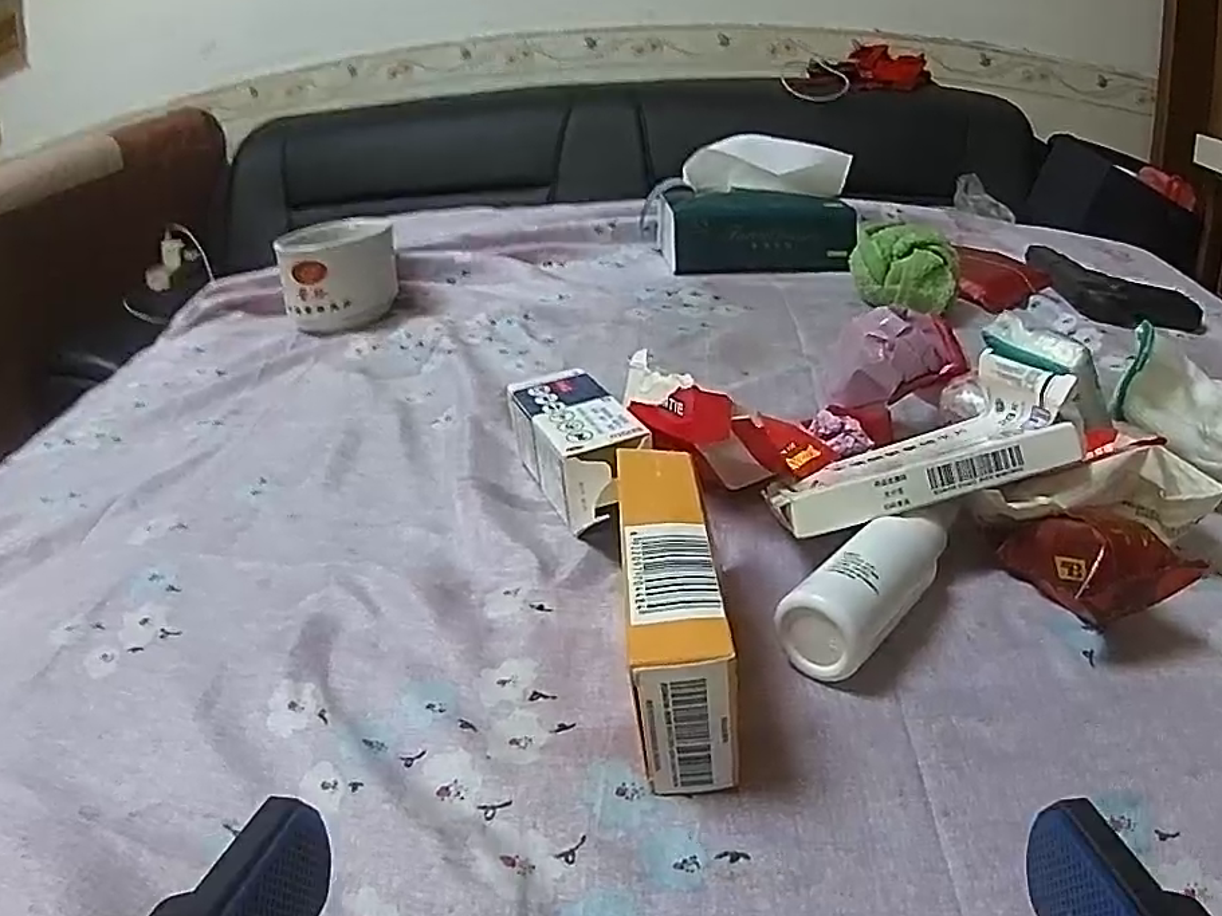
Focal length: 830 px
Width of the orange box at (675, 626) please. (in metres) 0.024 m
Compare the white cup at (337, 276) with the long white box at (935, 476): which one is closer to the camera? The long white box
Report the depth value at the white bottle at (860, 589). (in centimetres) 23.7 cm
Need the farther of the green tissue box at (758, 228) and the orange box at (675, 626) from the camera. The green tissue box
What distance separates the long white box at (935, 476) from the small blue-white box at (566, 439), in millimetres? 134 mm
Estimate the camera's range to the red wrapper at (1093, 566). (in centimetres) 24.2 cm
